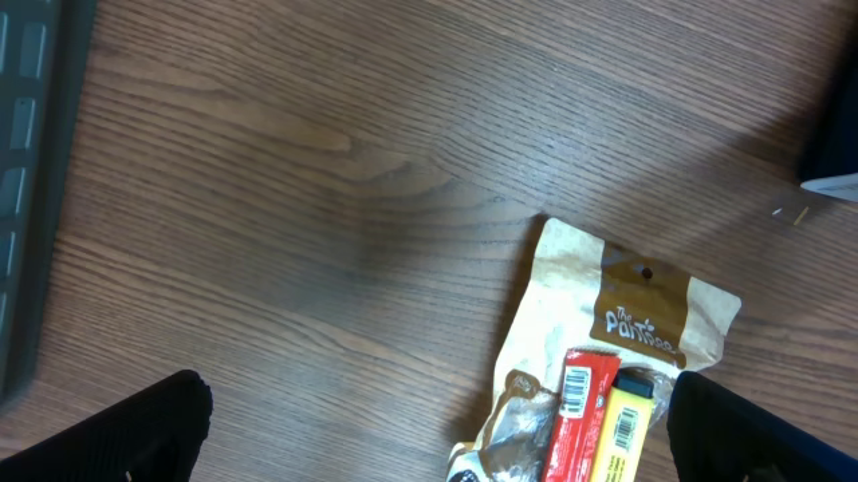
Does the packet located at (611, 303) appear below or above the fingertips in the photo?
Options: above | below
above
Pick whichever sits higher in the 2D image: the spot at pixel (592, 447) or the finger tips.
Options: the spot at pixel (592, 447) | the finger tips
the finger tips
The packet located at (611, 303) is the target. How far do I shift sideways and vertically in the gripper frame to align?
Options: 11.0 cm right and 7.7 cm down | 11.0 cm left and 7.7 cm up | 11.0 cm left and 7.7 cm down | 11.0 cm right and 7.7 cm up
11.0 cm right and 7.7 cm down
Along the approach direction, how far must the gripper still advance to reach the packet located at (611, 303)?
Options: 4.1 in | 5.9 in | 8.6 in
5.9 in
